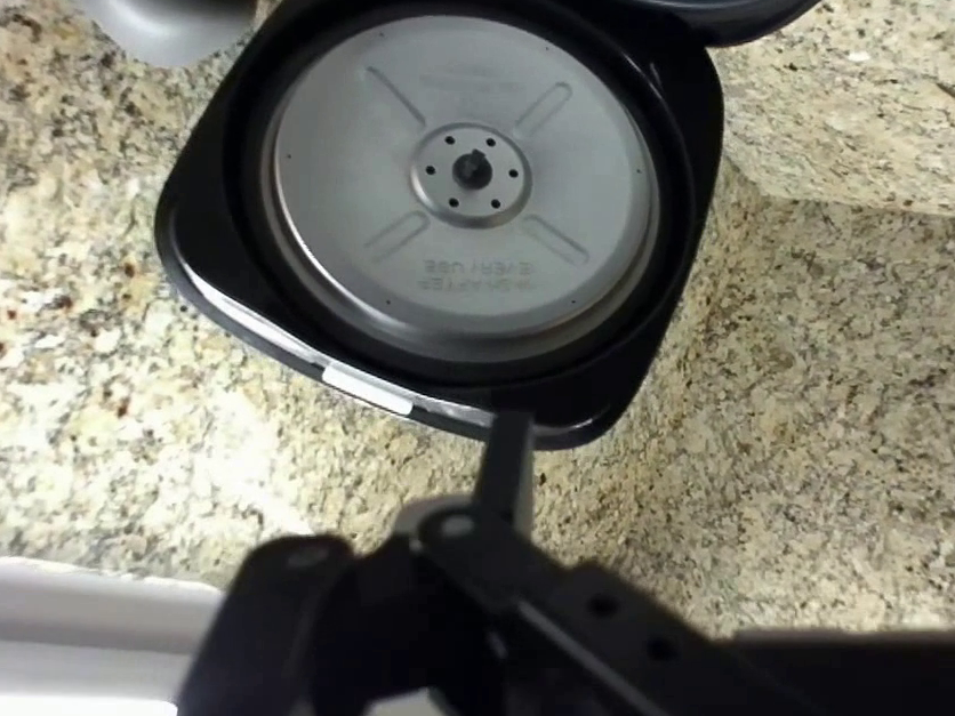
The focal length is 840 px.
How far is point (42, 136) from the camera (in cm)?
47.0
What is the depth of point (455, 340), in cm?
37.1
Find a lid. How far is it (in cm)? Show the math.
Pixel: (462, 173)
Edge pixels: (267, 161), (657, 217)
Size in pixels = √((657 - 267)² + (217 - 161)²) = 394 px
True size ≈ 18.3 cm
Distance = focal length · true size / size in pixels = 840 · 18.3 / 394 = 39.0 cm
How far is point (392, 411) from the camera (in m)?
0.370
